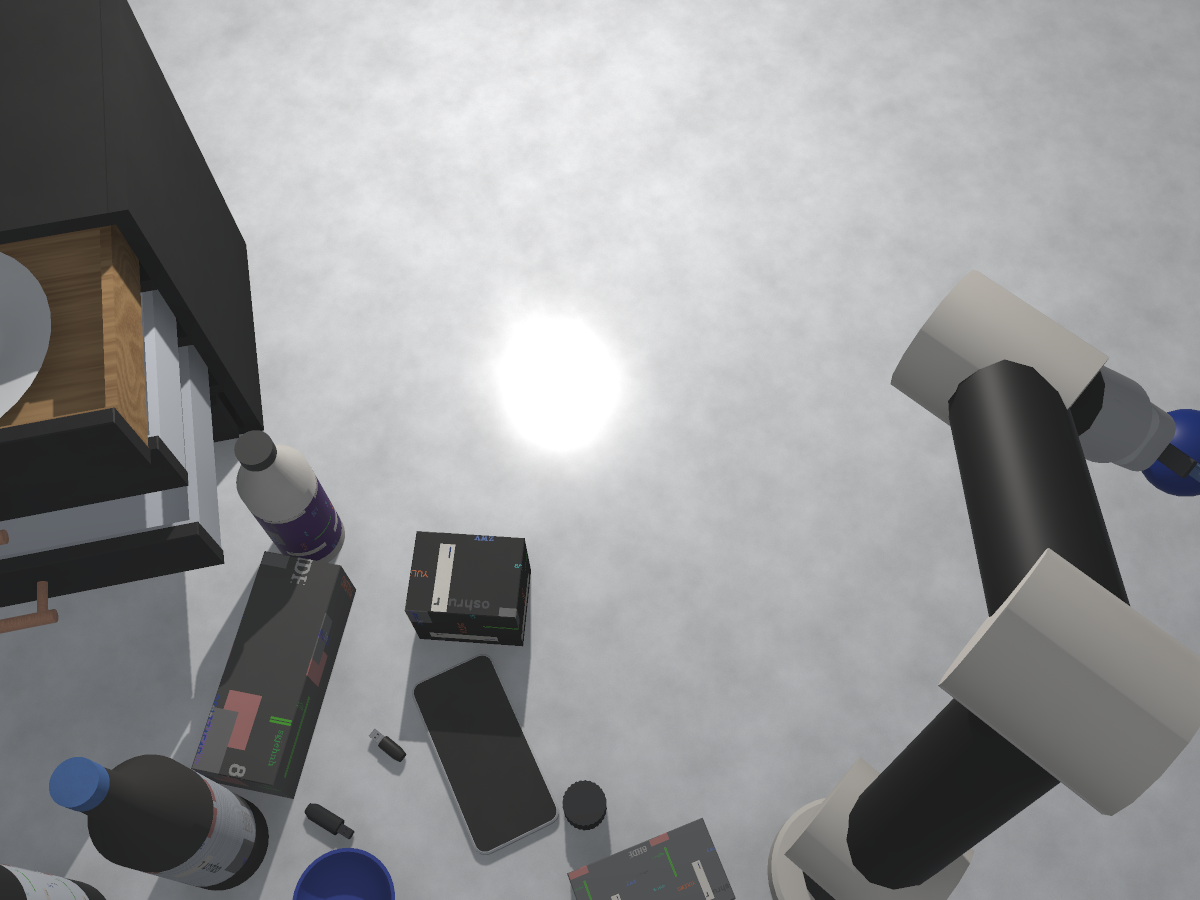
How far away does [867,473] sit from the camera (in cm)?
112.4

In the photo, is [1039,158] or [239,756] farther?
[1039,158]

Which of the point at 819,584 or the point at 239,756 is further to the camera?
the point at 819,584

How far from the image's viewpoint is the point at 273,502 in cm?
96.0

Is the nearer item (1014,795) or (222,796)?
(1014,795)

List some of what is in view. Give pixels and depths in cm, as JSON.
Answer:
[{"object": "bottle", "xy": [287, 498], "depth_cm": 96.2}, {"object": "phone", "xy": [485, 754], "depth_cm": 100.9}]

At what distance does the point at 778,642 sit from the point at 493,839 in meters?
0.30

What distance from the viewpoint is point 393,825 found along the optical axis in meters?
0.99

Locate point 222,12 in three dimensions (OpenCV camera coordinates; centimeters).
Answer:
(-44.2, -51.2, 138.3)

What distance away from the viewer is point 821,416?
1150 millimetres

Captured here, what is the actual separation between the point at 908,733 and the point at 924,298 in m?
0.45

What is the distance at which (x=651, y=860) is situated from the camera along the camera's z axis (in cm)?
90.9

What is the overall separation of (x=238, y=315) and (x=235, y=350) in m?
0.06

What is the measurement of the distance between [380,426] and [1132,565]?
71.7 centimetres

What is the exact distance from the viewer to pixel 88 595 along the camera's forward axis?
108.2 cm

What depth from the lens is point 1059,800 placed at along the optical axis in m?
0.99

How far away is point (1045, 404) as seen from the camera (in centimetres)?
66.7

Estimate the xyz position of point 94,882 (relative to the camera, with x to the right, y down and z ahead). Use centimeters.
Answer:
(-41.8, 35.8, 97.7)
